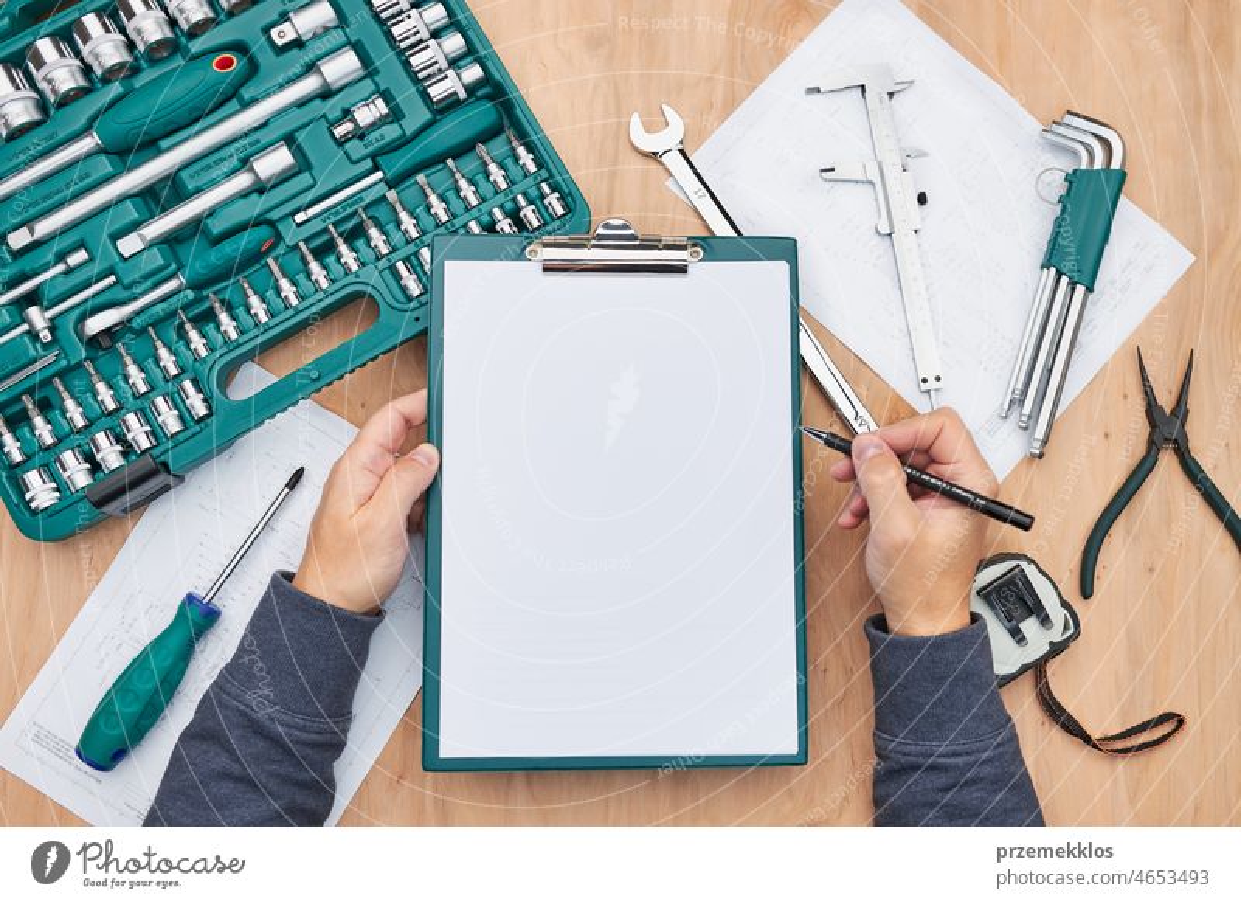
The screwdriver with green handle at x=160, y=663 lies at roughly 98.6 cm from the camera.
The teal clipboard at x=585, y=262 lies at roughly 97.3 cm from the camera.
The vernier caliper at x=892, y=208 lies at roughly 102.8 cm from the camera.
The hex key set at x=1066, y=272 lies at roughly 101.7 cm from the camera.
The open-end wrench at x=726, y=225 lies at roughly 102.3 cm from the camera.
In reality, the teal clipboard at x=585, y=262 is 22.0 cm wide.
